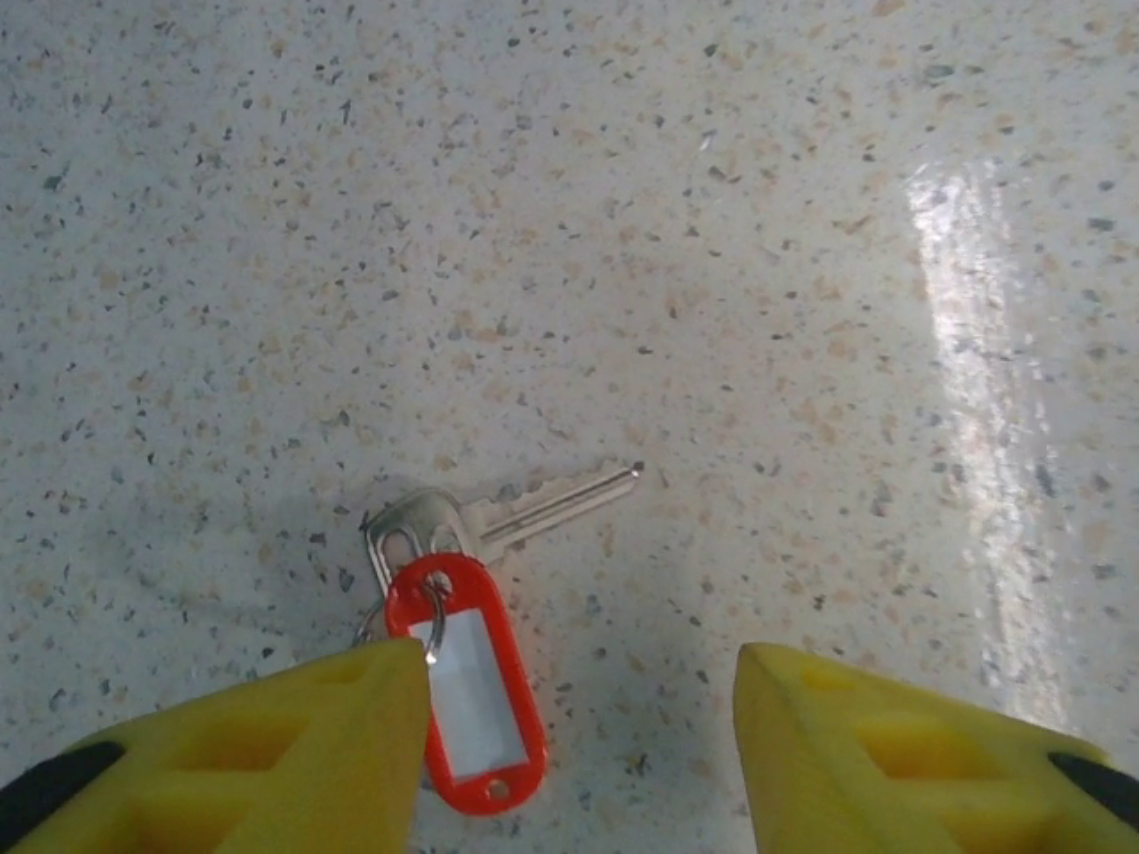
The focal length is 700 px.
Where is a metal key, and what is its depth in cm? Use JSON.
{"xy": [433, 523], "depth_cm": 13.4}
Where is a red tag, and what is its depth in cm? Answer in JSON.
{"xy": [488, 737], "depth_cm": 12.8}
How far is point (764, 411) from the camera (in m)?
0.129
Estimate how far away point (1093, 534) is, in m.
0.120
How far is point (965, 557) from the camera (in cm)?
12.2
